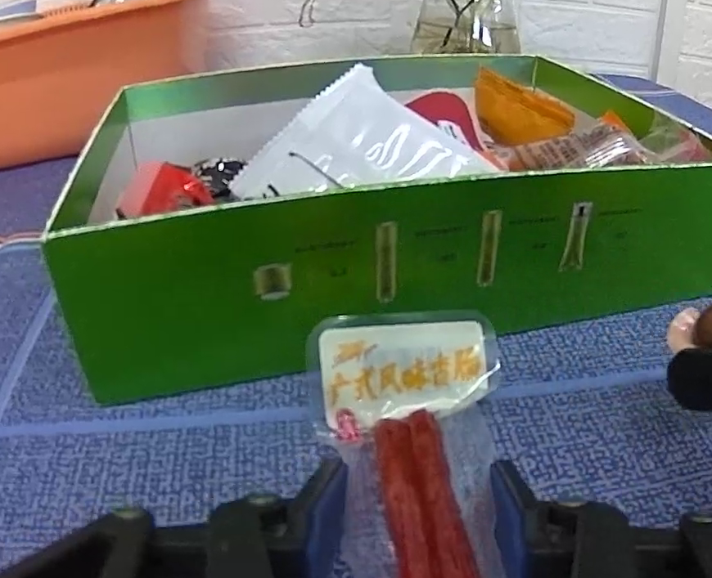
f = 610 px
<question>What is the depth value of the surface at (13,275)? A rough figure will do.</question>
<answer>30 cm.</answer>
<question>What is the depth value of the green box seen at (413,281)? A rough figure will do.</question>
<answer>21 cm.</answer>
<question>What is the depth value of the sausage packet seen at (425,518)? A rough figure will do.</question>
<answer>15 cm.</answer>
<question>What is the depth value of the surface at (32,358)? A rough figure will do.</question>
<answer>23 cm.</answer>
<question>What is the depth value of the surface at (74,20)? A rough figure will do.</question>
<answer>37 cm.</answer>
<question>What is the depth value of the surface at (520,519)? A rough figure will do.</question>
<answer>10 cm.</answer>
